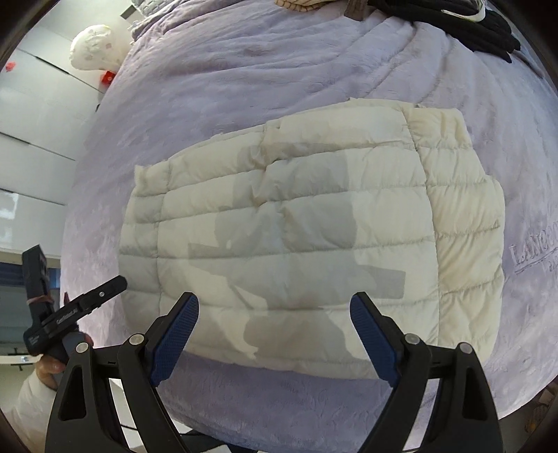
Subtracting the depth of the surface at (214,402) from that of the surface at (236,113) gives 3 inches.
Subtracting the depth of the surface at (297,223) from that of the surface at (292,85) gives 3 inches.
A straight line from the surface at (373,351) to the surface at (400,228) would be 4 inches long.
